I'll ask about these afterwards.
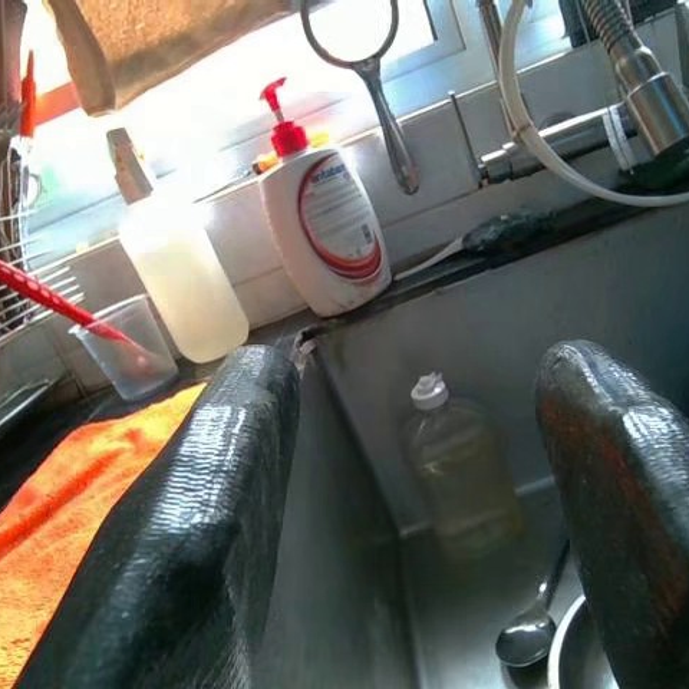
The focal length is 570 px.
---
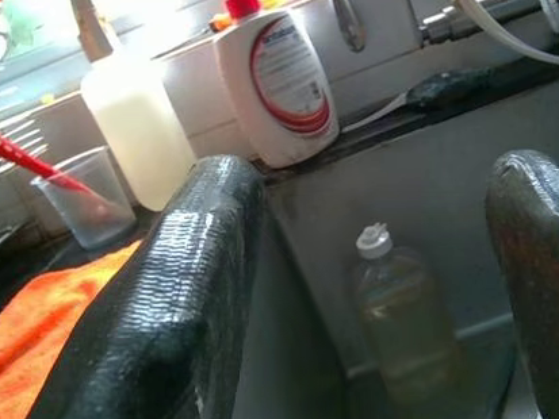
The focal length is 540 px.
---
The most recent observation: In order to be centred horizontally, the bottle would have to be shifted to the left.
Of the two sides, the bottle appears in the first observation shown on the right.
